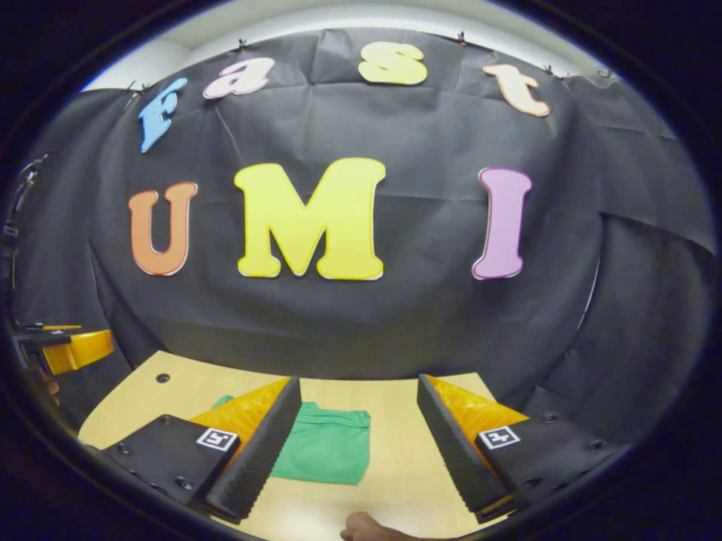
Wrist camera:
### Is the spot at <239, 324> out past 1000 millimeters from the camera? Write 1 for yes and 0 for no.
0

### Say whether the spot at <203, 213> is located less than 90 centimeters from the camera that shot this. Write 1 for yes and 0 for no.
1

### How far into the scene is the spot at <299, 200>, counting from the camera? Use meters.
0.521 meters

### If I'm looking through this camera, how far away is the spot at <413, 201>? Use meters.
0.517 meters

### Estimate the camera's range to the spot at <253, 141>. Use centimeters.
49.5 centimeters

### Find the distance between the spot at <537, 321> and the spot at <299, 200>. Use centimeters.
76.7 centimeters

